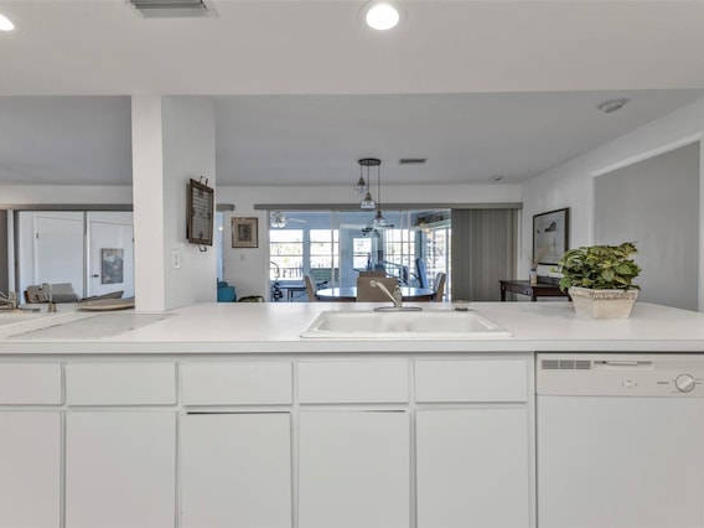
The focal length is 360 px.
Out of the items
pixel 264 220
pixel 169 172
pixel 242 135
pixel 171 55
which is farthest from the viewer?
pixel 264 220

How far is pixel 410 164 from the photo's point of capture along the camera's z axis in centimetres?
435

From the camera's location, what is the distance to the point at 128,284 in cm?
759

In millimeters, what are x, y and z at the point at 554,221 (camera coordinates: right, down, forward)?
(2530, -533, 4414)

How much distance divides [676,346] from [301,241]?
5820mm

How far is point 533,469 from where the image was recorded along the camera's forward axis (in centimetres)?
118

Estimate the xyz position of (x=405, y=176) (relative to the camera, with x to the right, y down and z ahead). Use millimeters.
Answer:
(768, -1228, 5085)

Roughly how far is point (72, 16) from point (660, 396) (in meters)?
2.34

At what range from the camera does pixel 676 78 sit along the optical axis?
163 centimetres

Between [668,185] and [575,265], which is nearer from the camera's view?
[575,265]

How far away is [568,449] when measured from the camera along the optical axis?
1.16 metres

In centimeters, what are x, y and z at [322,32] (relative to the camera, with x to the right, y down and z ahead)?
(-10, -86, 136)

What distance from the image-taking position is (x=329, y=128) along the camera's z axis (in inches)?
123

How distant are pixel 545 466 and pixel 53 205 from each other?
734cm

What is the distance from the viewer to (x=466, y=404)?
1.19 meters

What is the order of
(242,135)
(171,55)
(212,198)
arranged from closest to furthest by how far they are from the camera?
1. (171,55)
2. (212,198)
3. (242,135)

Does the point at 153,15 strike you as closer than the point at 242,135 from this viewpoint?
Yes

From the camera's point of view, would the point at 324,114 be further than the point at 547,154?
No

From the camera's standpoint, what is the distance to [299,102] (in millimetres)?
2578

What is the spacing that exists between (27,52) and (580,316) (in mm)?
2538

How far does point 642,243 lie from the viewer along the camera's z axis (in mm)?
2910

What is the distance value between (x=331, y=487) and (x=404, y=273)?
5413mm

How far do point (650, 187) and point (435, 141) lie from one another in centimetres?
181
